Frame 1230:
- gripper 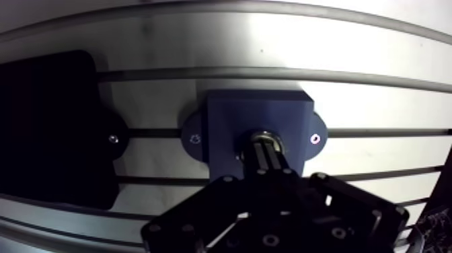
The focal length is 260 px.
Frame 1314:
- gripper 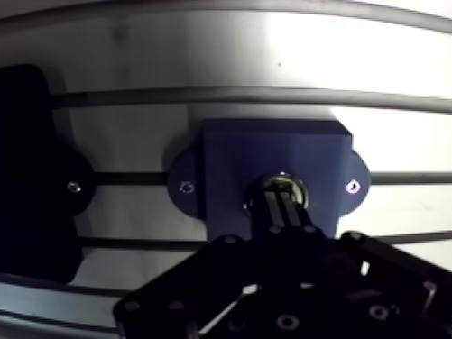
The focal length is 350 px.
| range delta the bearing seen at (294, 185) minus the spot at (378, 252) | 5.5 centimeters |
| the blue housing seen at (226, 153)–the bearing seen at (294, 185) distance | 3.8 centimeters |
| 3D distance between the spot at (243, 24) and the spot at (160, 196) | 11.1 centimeters |
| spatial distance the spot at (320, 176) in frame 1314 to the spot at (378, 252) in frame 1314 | 6.3 centimeters |
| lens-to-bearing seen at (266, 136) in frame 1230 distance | 17.8 centimeters |
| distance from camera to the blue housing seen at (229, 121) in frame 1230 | 17.9 centimeters |
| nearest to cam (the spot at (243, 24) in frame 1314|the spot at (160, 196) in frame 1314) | the spot at (243, 24) in frame 1314 |
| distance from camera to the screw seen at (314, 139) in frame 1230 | 20.1 centimeters |
